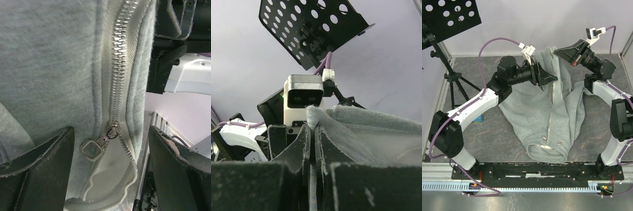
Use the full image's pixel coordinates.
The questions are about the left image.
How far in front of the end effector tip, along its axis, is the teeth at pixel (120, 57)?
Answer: 0.5 cm
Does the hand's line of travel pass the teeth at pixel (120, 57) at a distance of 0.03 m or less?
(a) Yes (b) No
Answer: b
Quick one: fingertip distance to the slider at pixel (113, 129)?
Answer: 1.3 cm
